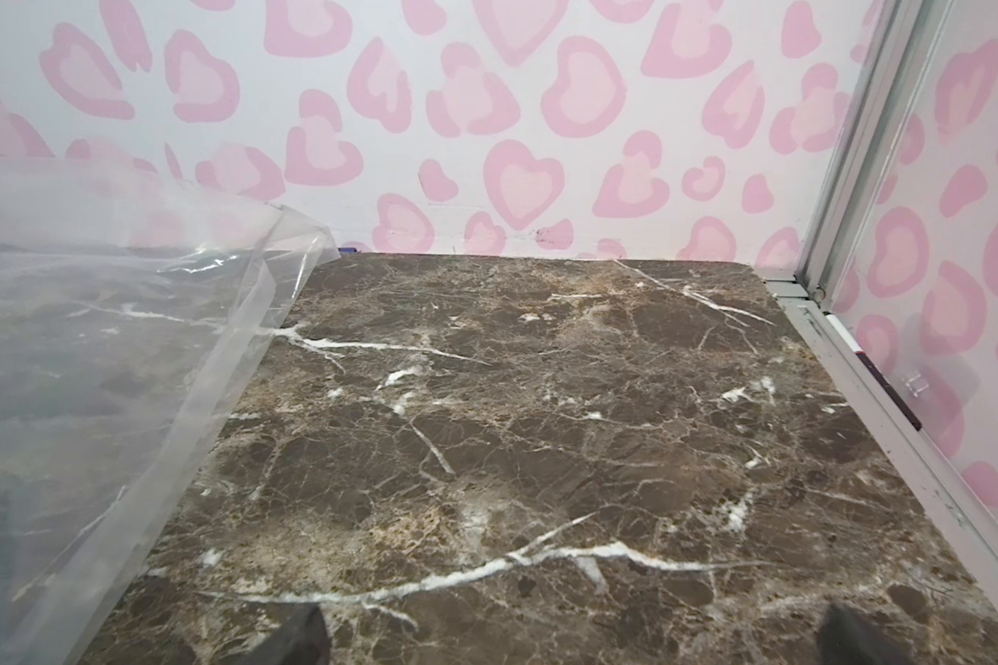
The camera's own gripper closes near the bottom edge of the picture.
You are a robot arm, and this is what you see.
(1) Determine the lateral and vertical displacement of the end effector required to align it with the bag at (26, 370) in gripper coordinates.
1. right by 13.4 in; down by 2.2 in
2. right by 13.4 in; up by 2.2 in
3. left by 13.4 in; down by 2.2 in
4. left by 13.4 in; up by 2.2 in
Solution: 3. left by 13.4 in; down by 2.2 in
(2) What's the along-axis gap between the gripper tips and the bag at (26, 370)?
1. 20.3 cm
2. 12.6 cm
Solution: 1. 20.3 cm
